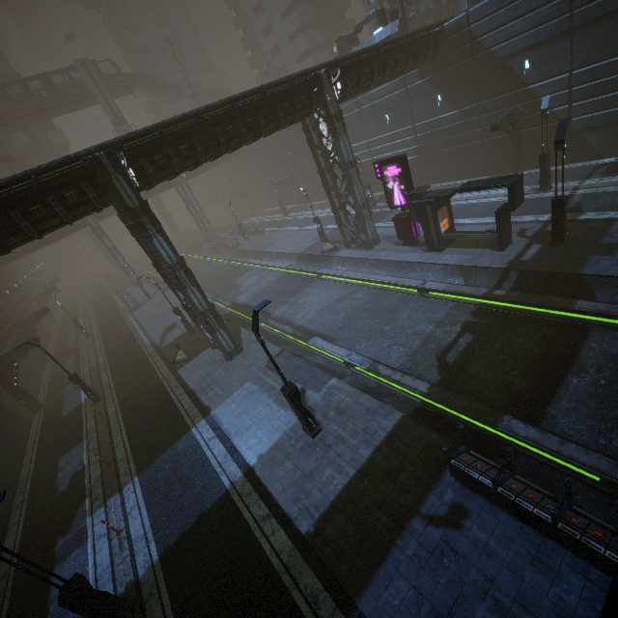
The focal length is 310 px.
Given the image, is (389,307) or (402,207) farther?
(402,207)

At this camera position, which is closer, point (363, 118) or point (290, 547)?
point (290, 547)

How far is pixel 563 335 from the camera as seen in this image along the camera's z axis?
1253 cm

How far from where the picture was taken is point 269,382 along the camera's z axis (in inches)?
612

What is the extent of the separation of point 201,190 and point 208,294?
5670 cm

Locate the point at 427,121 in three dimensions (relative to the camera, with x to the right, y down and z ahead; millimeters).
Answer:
(10952, -17389, 28609)

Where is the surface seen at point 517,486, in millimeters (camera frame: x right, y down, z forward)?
(5180, 4411, 7691)

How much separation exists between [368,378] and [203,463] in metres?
8.04

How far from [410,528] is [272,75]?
70615 mm

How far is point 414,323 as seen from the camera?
1667cm

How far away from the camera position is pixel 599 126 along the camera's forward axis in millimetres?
20922

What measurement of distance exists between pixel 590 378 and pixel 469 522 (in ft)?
23.2

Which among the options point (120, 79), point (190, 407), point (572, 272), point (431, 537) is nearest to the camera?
point (431, 537)

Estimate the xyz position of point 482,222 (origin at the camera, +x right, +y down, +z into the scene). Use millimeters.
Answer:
(11692, -5830, 20844)

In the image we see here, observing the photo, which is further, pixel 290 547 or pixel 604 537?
pixel 290 547

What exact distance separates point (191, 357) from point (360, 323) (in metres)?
11.6

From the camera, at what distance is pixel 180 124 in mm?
14391

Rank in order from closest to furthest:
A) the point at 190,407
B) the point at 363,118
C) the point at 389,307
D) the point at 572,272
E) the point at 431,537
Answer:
1. the point at 431,537
2. the point at 572,272
3. the point at 190,407
4. the point at 389,307
5. the point at 363,118

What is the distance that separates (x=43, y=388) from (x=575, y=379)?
36.7m

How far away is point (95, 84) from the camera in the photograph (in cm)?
4678

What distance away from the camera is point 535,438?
30.0 ft

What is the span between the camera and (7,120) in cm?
4375

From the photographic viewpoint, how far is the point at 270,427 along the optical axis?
42.9ft
